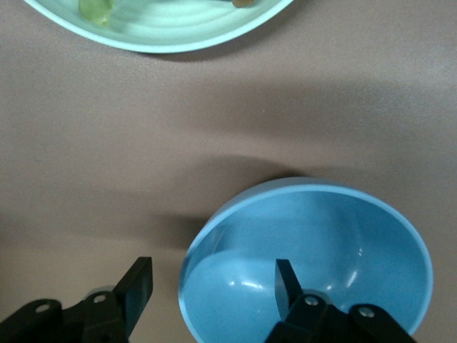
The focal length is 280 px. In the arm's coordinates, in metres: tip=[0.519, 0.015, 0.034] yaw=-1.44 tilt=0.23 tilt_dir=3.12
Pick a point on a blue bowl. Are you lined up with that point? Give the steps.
Blue bowl: at (321, 251)
Spot straight below the gripper: (217, 251)
Error right in the image ≈ 0.074 m
Error up in the image ≈ -0.004 m
Image right, in the arm's axes = (cos(yaw), sin(yaw)) = (cos(-1.44), sin(-1.44)) = (0.130, -0.991)
Image up, in the arm's axes = (-sin(yaw), cos(yaw)) = (0.991, 0.130)
Move = error right * image right + error up * image up = 0.074 * (0.130, -0.991) + (-0.004) * (0.991, 0.130) = (0.006, -0.074) m
Goal = tip + move = (0.519, 0.015) + (0.006, -0.074) = (0.525, -0.059) m
Distance to move = sqrt(0.006^2 + (-0.074)^2) = 0.074 m
Lined up (within 0.02 m)? 0.074 >= 0.02, so no
